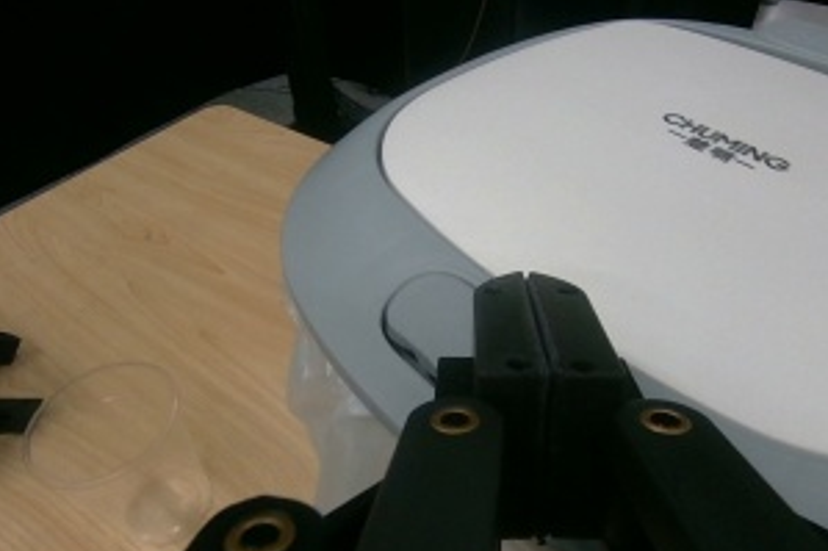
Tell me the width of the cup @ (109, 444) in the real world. 3.8 in
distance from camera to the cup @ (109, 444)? 13.0 in
